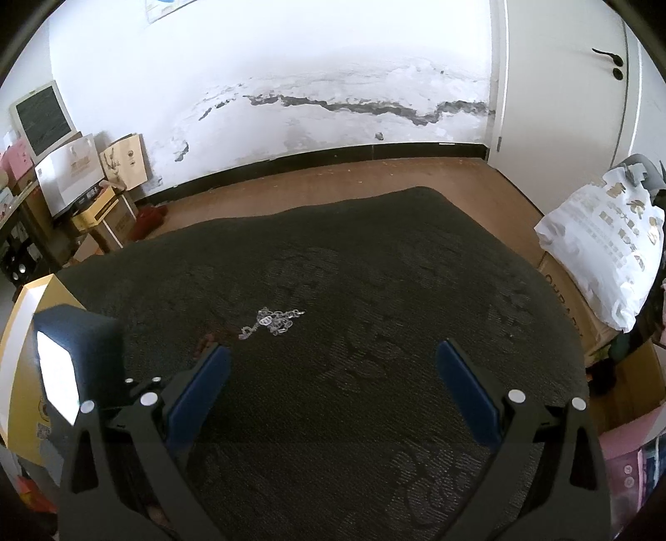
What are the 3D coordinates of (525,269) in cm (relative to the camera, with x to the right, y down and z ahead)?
(24.9, -0.5, 26.6)

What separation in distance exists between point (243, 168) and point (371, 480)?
5.244 ft

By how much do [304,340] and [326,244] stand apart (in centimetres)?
13.6

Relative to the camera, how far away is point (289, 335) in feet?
0.805

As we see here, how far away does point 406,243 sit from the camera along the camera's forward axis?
314mm

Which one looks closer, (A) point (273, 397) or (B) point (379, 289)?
(A) point (273, 397)

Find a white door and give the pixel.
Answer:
(562, 83)

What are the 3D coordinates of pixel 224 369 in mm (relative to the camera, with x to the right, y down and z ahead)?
(-48, 42, 99)

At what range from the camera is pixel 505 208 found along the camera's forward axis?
105.2 cm

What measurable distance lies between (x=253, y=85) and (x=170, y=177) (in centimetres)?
81.4

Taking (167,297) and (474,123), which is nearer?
(167,297)

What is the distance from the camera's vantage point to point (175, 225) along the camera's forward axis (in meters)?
1.257

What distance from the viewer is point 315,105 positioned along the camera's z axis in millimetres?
1180

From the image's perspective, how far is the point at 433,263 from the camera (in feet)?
0.943

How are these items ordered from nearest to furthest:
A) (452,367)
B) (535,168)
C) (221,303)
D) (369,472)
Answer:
(452,367)
(369,472)
(221,303)
(535,168)

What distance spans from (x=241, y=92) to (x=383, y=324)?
1430 millimetres

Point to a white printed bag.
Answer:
[604,258]

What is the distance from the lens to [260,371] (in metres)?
0.221

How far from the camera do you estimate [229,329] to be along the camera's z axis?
0.255m
